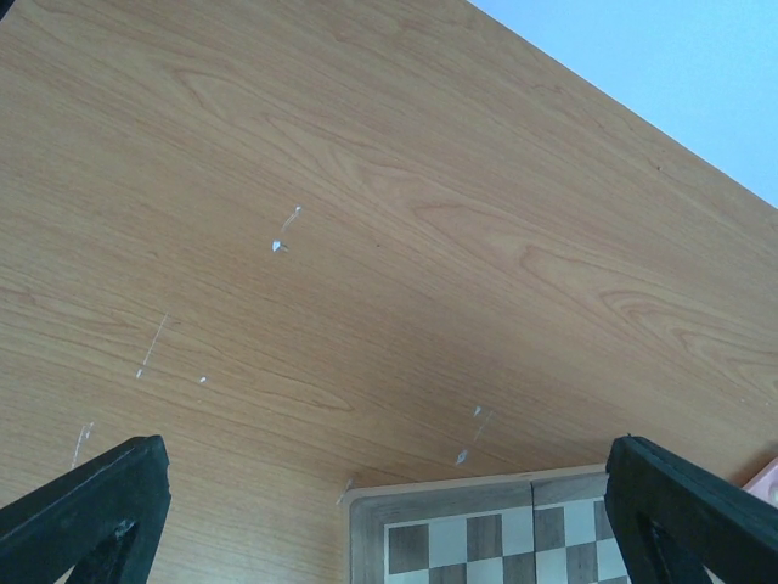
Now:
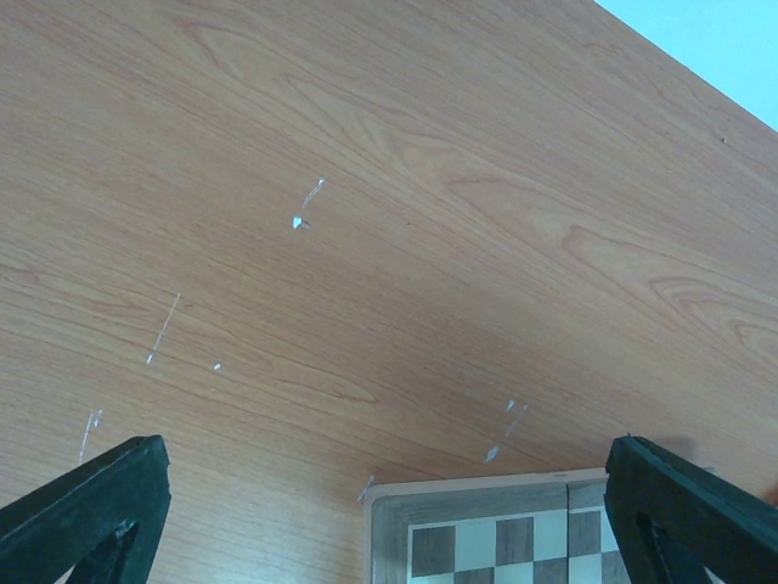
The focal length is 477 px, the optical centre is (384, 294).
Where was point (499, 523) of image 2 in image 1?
[469, 521]
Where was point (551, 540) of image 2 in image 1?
[518, 536]
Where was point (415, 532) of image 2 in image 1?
[390, 530]
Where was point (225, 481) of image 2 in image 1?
[211, 488]
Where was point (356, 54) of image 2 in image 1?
[328, 95]
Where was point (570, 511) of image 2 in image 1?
[535, 508]
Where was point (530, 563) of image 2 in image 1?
[500, 558]
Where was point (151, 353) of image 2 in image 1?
[141, 368]
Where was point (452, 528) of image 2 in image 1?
[426, 526]
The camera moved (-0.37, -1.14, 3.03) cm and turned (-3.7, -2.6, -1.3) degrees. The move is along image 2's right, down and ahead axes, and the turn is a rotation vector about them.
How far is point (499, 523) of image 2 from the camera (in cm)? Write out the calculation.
In image 1: (469, 521)
Lens distortion: small
Corrected for the turn = (469, 521) rotated by (3.7, 2.6, 1.3) degrees = (484, 488)
Shift in y = 488 - 523 = -35 px
Pixels from centre = 488 - 294 = 194 px
Depth = (focal length · move down - pixels from centre · move ahead) / shift = (477 · (-1.14) - 194 · 3.03) / (-35) = (-543.78 - 587.82) / (-35) = -1131.6 / (-35) = 32.3 cm
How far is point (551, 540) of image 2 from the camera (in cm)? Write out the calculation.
In image 1: (518, 536)
Lens distortion: small
Corrected for the turn = (518, 536) rotated by (3.7, 2.6, 1.3) degrees = (532, 504)
Shift in y = 504 - 540 = -36 px
Pixels from centre = 504 - 294 = 210 px
Depth = (focal length · move down - pixels from centre · move ahead) / shift = (477 · (-1.14) - 210 · 3.03) / (-36) = (-543.78 - 636.3) / (-36) = -1180.08 / (-36) = 32.8 cm
